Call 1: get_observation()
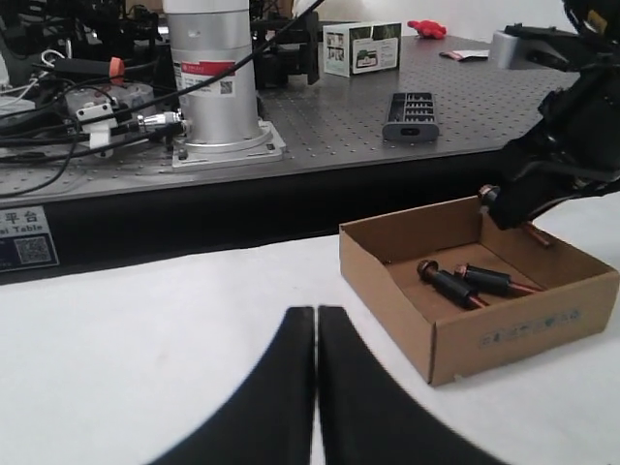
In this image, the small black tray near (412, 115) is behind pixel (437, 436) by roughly 55 cm.
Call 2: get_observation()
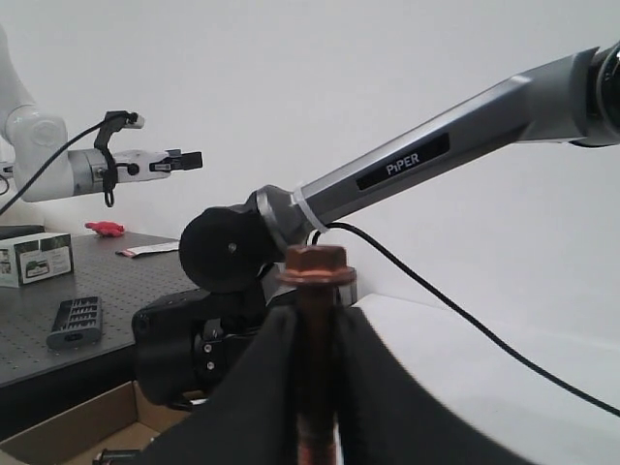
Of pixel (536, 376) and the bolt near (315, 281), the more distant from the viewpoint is pixel (536, 376).
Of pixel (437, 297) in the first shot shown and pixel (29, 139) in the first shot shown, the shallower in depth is pixel (437, 297) in the first shot shown.
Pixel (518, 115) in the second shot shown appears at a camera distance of 35 cm.
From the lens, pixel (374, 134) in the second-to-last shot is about 63 cm away.
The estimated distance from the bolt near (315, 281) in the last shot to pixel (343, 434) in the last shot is 3 cm.
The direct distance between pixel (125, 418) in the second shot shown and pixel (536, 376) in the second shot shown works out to 52 cm.
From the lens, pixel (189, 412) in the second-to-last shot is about 30 cm away.
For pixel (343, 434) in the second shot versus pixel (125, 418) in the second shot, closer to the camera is pixel (343, 434) in the second shot.
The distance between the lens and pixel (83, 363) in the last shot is 63 cm.
